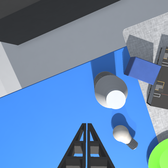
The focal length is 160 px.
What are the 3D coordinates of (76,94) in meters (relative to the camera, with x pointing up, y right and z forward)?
(-0.030, -0.021, 0.450)

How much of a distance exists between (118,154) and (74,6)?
2.835 ft

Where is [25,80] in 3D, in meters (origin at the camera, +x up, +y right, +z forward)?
(0.029, -0.495, 1.348)

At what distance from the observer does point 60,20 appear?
113.4cm

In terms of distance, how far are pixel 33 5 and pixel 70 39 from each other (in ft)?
1.767

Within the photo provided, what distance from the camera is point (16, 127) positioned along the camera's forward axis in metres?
0.473

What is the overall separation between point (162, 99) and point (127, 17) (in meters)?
1.009

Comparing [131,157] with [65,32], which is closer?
[131,157]

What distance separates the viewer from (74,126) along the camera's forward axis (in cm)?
46.4

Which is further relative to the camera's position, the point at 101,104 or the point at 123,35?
the point at 123,35

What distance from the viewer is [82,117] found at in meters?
0.459

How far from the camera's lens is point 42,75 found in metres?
1.335

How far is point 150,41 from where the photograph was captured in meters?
0.420

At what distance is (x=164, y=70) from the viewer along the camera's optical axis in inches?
15.66

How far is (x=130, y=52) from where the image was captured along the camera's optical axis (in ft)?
1.398

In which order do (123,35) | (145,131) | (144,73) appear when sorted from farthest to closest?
(145,131) > (123,35) > (144,73)

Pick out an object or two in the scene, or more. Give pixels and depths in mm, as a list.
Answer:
- block (142,70): 378 mm
- bulb (124,136): 417 mm
- bottle (112,95): 245 mm

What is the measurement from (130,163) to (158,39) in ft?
1.189
